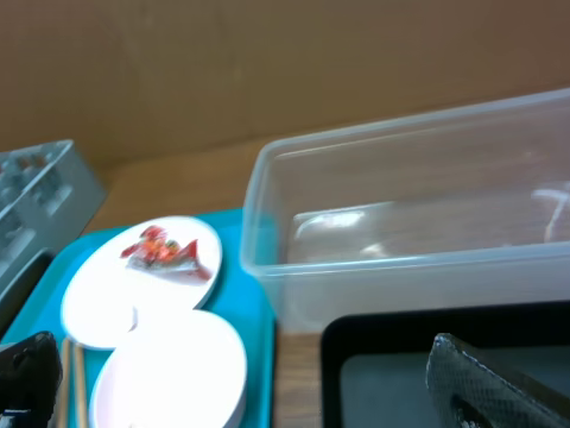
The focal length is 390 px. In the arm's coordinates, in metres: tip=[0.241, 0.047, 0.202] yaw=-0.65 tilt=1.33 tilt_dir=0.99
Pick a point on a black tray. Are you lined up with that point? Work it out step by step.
Black tray: pixel (558, 340)
Spot straight below the gripper: below the picture
Gap right in the picture ~ 0.171 m
Gap up in the picture ~ 0.100 m
Picture right, in the arm's axes = (cos(yaw), sin(yaw)) = (cos(-0.65), sin(-0.65)) = (0.796, -0.605)
Picture up, in the arm's axes = (-sin(yaw), cos(yaw)) = (0.605, 0.796)
Move = gap right * picture right + gap up * picture up = 0.171 * (0.796, -0.605) + 0.100 * (0.605, 0.796) = (0.197, -0.024) m
Target = tip + move = (0.241, 0.047) + (0.197, -0.024) = (0.438, 0.023) m
Distance to move = sqrt(0.197**2 + (-0.024)**2) = 0.198 m
Lined up (within 0.02 m)? 0.198 >= 0.02, so no
